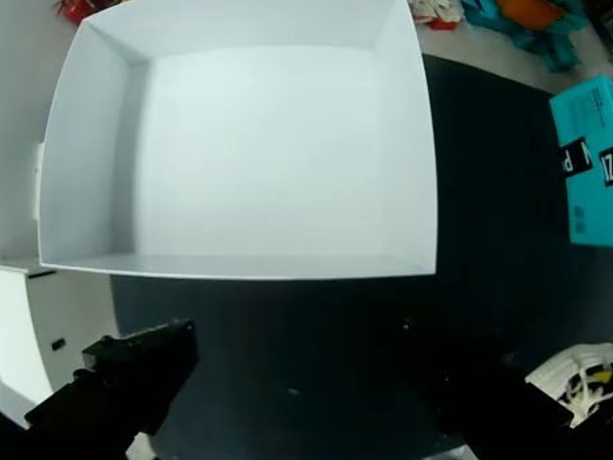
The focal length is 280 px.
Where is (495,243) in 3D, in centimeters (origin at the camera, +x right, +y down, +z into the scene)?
(28.4, 2.1, 35.8)

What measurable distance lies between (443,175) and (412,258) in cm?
16.8

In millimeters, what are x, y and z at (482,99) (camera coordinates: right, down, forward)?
(281, -205, 353)

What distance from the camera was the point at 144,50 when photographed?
0.979 ft

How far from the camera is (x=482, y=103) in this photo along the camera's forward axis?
35.4 cm

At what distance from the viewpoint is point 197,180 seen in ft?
1.107

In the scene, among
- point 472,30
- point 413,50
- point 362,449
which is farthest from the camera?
point 472,30

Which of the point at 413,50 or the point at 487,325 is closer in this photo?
the point at 413,50

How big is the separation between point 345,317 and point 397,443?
26.7 centimetres

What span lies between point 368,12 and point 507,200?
0.333 m

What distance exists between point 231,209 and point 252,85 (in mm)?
169

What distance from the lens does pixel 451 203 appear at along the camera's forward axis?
0.353 meters

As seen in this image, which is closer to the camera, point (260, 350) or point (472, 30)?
point (260, 350)

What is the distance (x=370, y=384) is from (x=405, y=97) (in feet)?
1.195

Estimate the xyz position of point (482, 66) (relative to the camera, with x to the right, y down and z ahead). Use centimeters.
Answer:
(93.2, -85.1, 109.3)

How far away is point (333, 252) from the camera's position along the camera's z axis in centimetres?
34.8

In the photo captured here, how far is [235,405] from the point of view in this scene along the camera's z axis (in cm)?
34.4

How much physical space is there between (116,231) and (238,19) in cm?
32.6

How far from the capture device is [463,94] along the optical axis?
0.352 meters

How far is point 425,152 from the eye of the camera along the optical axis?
0.715ft

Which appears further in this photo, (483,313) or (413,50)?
(483,313)

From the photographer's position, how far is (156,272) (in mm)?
226

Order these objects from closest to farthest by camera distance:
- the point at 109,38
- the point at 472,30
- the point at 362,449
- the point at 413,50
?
the point at 413,50 < the point at 109,38 < the point at 362,449 < the point at 472,30
